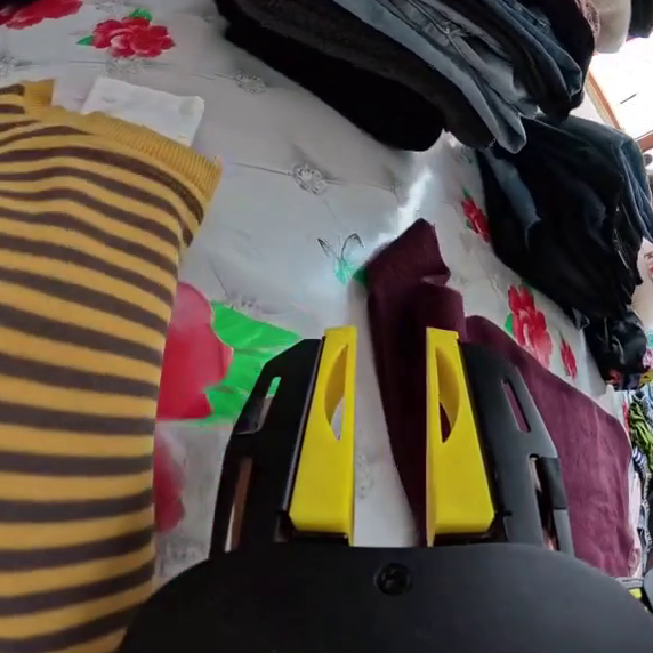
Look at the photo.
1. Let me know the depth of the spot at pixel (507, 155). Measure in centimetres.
40.6 centimetres
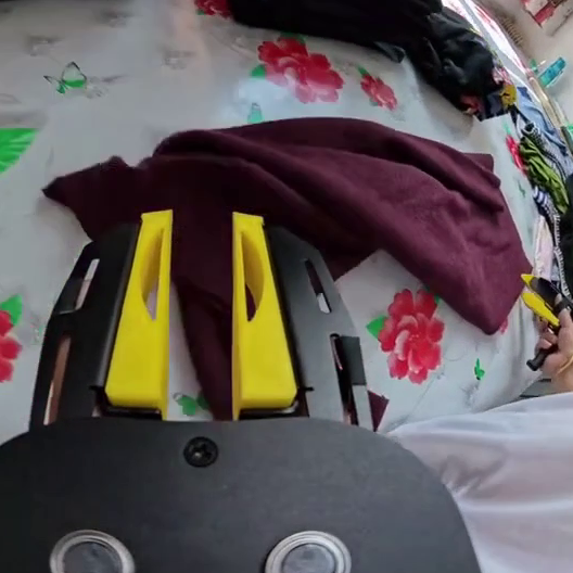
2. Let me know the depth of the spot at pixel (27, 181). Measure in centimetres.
18.5 centimetres
